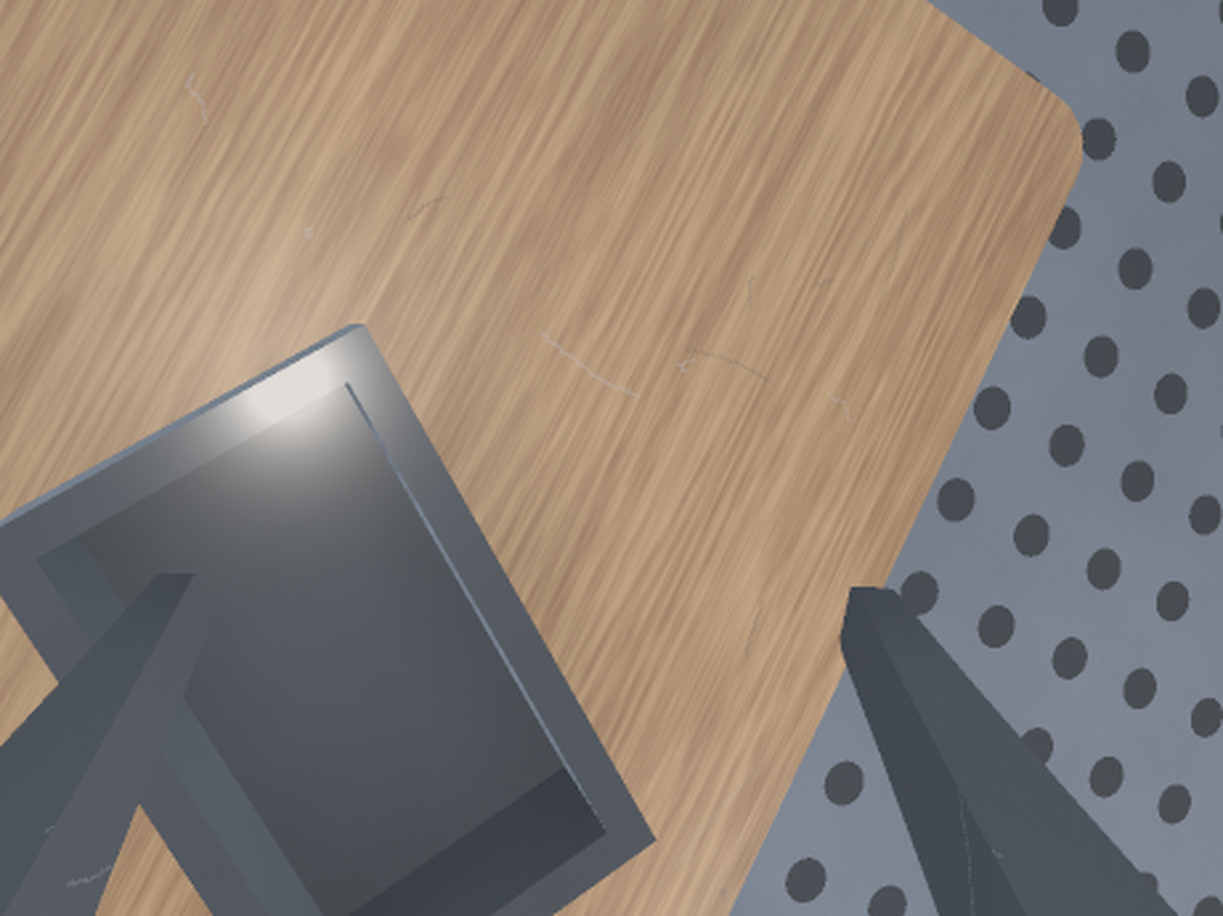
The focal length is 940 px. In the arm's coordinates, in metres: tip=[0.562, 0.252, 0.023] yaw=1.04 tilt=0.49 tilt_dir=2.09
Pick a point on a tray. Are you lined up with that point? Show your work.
Tray: at (332, 681)
Spot straight below the gripper: (474, 550)
Offset right in the image ≈ -0.024 m
Offset up in the image ≈ -0.033 m
Image right, in the arm's axes = (cos(yaw), sin(yaw)) = (cos(1.04), sin(1.04)) = (0.506, 0.862)
Image up, in the arm's axes = (-sin(yaw), cos(yaw)) = (-0.862, 0.506)
Move = offset right × image right + offset up × image up = -0.024 × (0.506, 0.862) + (-0.033) × (-0.862, 0.506) = (0.016, -0.037) m
New position = tip + move = (0.562, 0.252) + (0.016, -0.037) = (0.578, 0.215) m
Length of the move = √(0.016² + (-0.037)²) = 0.040 m
Lined up (within 0.02 m)? 0.040 ≥ 0.02, so no
